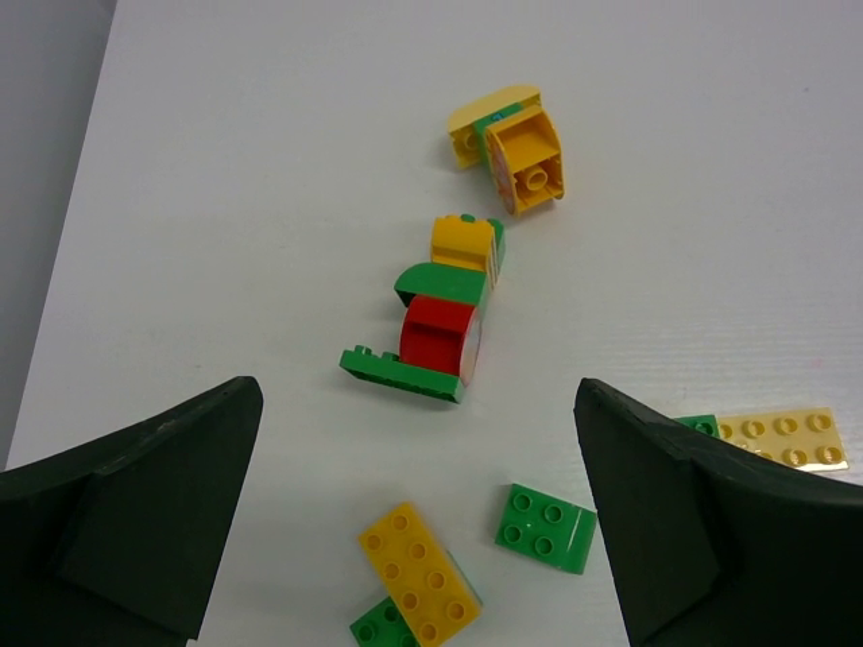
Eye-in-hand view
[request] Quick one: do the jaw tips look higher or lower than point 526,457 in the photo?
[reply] higher
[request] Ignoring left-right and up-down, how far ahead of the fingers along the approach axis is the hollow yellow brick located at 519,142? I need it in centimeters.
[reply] 19.2
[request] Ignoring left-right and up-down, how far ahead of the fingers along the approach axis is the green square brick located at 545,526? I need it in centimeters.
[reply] 0.8
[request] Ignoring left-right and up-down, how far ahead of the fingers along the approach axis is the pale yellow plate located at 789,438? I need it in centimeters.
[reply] 4.4
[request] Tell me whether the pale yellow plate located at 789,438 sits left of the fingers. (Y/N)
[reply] N
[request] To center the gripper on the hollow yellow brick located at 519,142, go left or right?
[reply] right
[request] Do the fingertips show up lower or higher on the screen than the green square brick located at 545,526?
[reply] higher
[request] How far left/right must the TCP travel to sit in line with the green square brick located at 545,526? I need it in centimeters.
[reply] right: 6.1
